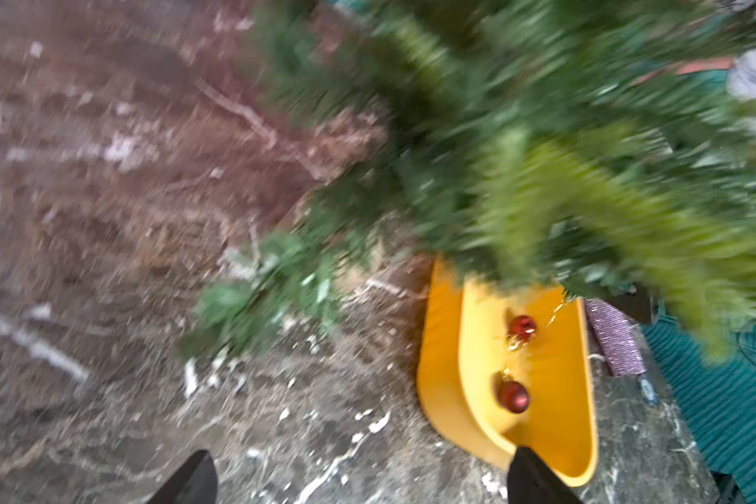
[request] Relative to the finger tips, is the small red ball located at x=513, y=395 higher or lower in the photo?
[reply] higher
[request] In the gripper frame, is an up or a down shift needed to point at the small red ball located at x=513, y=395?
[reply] down
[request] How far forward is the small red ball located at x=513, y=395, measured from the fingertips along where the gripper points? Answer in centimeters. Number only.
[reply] 21
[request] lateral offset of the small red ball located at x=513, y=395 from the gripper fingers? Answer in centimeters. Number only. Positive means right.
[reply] +14
